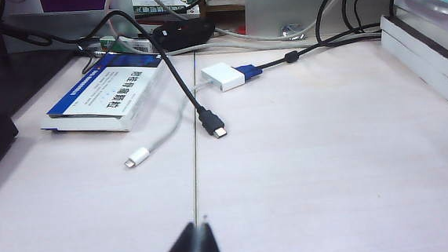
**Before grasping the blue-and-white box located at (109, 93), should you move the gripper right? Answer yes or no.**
No.

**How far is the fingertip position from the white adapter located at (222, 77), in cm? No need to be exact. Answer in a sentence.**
From the fingertips, the distance to the white adapter located at (222, 77) comes to 42 cm.

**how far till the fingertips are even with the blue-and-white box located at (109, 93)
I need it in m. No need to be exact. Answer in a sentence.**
The forward distance from the fingertips along the approach axis to the blue-and-white box located at (109, 93) is 0.34 m.

